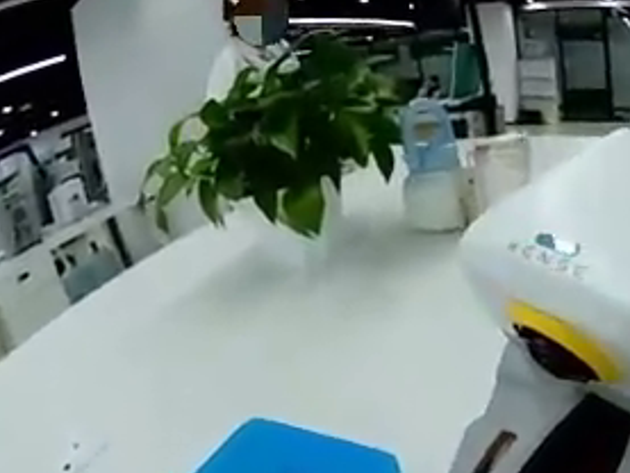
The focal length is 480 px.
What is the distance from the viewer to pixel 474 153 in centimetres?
66.3

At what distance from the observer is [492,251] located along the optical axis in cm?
9.1

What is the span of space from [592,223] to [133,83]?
3249mm

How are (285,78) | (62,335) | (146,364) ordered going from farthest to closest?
1. (62,335)
2. (285,78)
3. (146,364)

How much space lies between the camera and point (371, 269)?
25.59 inches

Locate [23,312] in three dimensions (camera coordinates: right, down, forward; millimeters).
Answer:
(-1528, 264, 2150)

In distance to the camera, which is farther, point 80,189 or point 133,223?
point 133,223

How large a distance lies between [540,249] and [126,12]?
10.843ft

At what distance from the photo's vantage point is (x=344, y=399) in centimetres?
38.9

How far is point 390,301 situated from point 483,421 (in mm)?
407

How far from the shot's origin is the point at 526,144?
2.076ft

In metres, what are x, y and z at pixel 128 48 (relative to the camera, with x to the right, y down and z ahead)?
(-1.247, -1.266, 2.808)

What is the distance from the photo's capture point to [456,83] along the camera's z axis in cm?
184.3

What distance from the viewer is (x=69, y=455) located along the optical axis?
427 mm

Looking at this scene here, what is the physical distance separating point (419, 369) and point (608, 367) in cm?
33.8

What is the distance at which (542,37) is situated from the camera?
16.644ft

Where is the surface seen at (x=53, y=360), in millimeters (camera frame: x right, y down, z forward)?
(-444, 166, 697)

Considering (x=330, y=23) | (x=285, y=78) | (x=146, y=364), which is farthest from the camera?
(x=330, y=23)

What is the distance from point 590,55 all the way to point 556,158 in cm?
501.3

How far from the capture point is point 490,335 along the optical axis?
0.421m

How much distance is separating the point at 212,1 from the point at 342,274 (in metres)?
2.916

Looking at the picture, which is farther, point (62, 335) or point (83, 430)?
point (62, 335)

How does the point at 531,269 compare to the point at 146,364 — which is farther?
the point at 146,364
